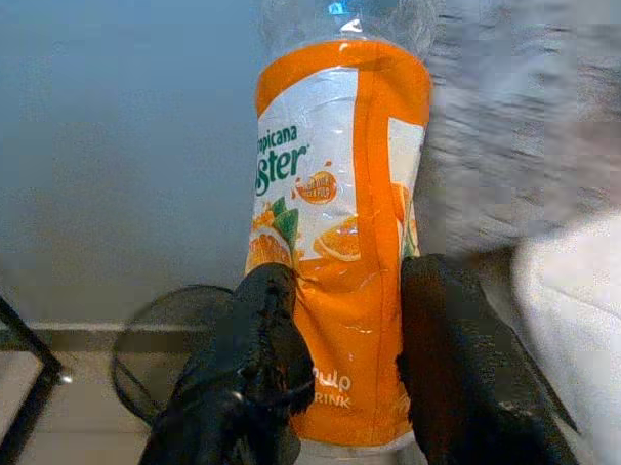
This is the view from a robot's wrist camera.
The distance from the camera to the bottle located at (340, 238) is 9.5 centimeters.
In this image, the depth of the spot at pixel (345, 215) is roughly 9.5 centimeters.
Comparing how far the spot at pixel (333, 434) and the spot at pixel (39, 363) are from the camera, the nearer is the spot at pixel (333, 434).
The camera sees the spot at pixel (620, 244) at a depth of 31.3 centimeters.
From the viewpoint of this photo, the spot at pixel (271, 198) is 11.0 centimeters away.
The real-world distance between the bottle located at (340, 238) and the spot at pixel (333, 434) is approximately 4.4 centimeters.
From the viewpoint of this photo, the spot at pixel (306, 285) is 9.5 centimeters away.
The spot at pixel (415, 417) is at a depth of 8.2 centimeters.
